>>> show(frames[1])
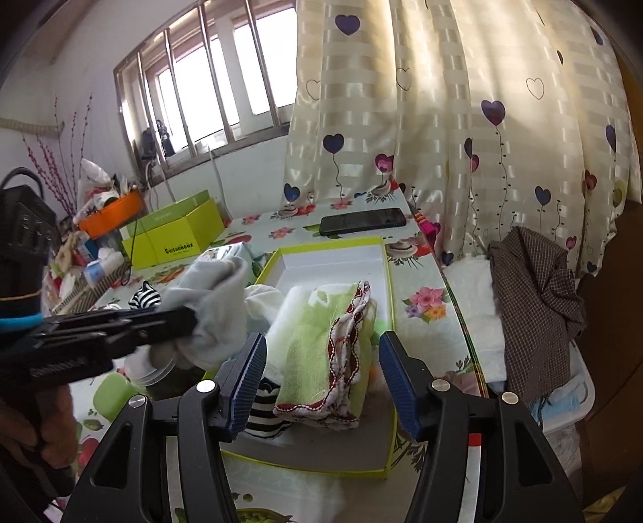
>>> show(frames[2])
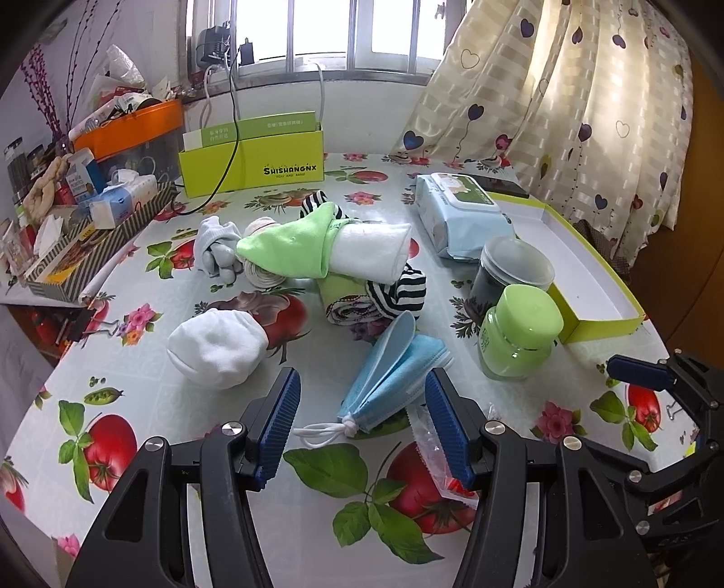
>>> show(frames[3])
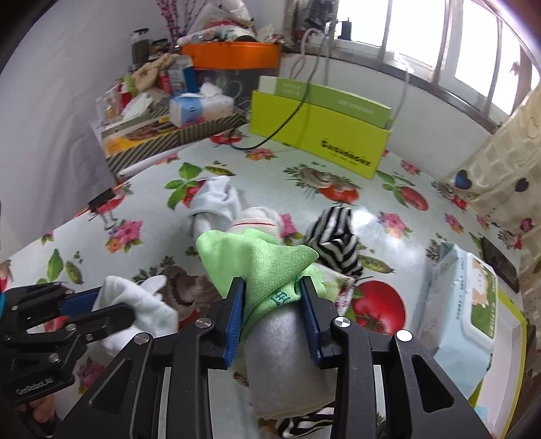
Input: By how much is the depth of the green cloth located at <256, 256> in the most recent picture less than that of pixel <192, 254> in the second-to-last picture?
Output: 0.173 m
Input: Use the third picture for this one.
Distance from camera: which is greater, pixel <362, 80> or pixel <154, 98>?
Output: pixel <154, 98>
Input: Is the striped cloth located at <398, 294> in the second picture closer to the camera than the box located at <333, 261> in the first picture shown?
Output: yes
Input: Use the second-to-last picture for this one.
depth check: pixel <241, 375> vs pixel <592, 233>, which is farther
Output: pixel <592, 233>
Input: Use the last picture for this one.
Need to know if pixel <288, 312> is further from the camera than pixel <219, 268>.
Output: no
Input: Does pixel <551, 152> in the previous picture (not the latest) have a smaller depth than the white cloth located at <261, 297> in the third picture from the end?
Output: no
